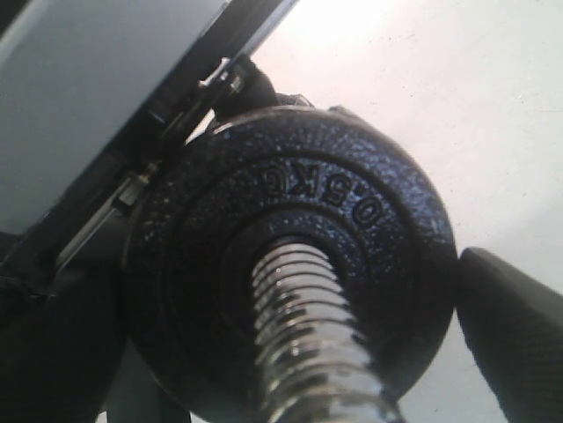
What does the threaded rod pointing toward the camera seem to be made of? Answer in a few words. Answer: Shiny silver metal
Is pixel (452, 42) nearer the camera than the black plate near (353, 203) is? (yes/no) Answer: no
Can you tell me whether pixel (497, 113) or pixel (295, 183) is closer to the camera? Answer: pixel (295, 183)
What's the depth to pixel (481, 48)? I need it in cm. Digits only. Answer: 31.0
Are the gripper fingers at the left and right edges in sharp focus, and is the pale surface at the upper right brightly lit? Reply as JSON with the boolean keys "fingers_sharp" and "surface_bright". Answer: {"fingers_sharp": false, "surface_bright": true}
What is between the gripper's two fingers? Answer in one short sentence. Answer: A round black weight plate on a threaded rod is between the fingers.
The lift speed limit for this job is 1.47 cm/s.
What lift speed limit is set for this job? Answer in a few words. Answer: 1.47 cm/s
